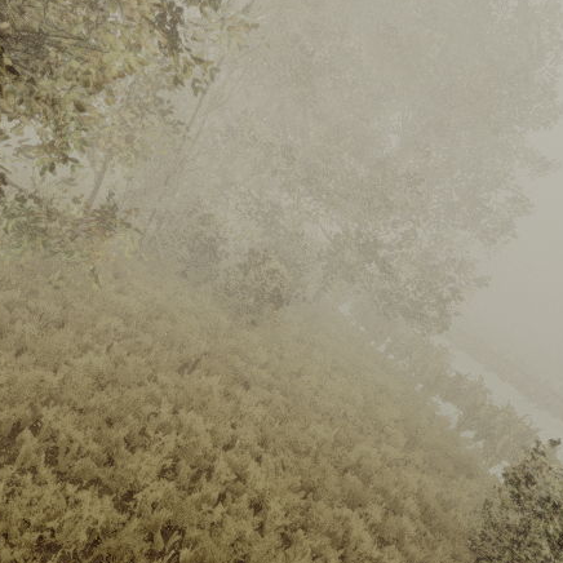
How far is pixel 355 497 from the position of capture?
305 inches

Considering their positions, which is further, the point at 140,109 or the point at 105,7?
the point at 140,109

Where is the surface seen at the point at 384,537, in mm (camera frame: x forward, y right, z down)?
(7725, 1910, 4739)

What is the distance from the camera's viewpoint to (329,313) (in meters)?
19.5

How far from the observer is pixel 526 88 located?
14047 millimetres

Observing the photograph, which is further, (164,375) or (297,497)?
(164,375)

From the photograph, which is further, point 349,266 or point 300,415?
point 349,266

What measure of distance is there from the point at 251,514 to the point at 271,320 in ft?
24.2

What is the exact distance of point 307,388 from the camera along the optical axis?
1063cm

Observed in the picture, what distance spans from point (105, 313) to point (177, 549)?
522 cm

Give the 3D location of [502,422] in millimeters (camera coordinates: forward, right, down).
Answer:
(14781, 7965, 5070)

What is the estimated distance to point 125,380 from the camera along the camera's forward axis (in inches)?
286

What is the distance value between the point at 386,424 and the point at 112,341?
739 cm

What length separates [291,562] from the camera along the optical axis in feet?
19.3

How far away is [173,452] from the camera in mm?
6901

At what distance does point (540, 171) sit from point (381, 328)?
9.68 meters

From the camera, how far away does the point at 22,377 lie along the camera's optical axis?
5894 mm

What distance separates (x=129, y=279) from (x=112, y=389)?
4.90m

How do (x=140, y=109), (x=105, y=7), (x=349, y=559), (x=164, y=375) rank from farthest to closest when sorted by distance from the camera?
(x=164, y=375), (x=140, y=109), (x=349, y=559), (x=105, y=7)

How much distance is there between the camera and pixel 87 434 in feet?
19.2

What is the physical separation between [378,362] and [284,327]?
194 inches

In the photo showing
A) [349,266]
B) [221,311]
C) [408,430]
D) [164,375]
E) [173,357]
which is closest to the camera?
[164,375]
